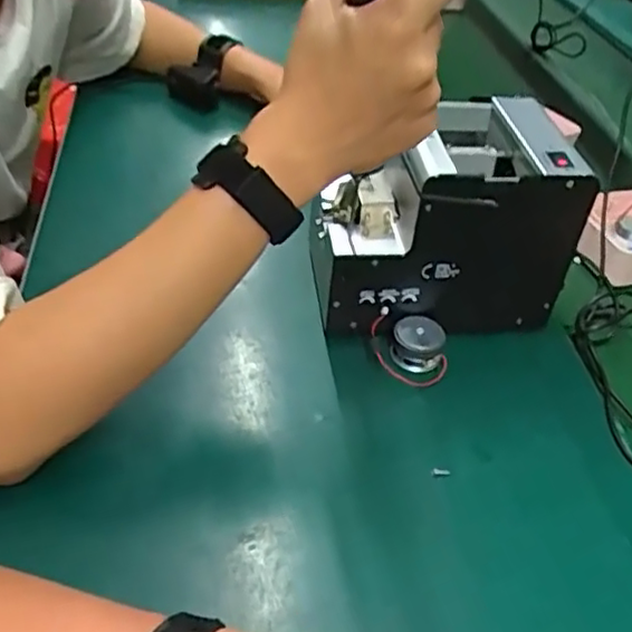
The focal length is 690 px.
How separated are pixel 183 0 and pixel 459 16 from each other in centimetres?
48.0

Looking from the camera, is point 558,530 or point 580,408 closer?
point 558,530

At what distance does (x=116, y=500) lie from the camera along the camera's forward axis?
439 millimetres

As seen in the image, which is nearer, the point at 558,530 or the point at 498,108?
the point at 558,530

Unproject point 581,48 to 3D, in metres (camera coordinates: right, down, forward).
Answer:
(0.402, -0.406, 1.056)

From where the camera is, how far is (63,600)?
307 millimetres

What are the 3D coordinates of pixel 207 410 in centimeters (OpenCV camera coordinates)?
(-7.4, 6.4, 47.0)

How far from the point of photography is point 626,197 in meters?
0.69

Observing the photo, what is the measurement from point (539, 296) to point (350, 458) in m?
0.20

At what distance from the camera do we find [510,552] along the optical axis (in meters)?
0.42

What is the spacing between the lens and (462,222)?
1.585 feet

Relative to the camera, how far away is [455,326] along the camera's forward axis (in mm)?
547

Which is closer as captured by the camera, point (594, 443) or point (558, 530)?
point (558, 530)

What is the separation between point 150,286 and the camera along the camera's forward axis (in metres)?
0.38

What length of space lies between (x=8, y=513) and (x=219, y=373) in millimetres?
156

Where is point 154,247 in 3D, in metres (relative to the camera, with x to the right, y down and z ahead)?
(-0.089, -0.038, 0.383)

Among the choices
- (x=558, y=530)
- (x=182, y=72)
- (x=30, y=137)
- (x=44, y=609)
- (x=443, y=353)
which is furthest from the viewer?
(x=182, y=72)

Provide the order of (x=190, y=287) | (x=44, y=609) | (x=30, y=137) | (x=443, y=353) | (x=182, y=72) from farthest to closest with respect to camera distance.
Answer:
(x=182, y=72), (x=30, y=137), (x=443, y=353), (x=190, y=287), (x=44, y=609)

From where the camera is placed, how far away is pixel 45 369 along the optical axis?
1.221 feet

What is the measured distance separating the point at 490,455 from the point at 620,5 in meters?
1.26

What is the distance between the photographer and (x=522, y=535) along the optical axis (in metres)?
0.43

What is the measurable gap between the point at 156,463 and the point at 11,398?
0.11 metres

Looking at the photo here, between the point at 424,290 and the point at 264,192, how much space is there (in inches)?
7.11
